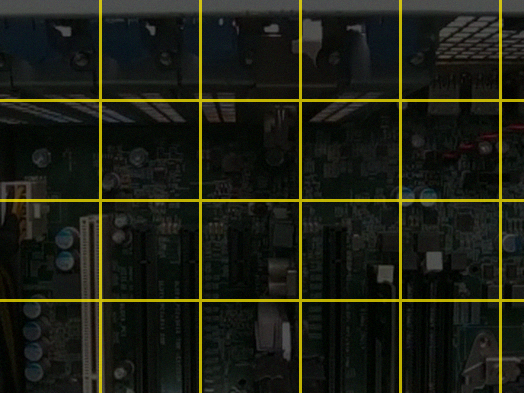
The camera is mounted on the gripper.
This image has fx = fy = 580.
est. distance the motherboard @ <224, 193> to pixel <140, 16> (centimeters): 15.2
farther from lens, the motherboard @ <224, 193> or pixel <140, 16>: motherboard @ <224, 193>
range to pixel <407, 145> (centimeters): 24.5
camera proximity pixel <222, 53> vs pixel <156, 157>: pixel <222, 53>
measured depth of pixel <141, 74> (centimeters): 13.8
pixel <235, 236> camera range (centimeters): 23.6
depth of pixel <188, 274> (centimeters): 23.9
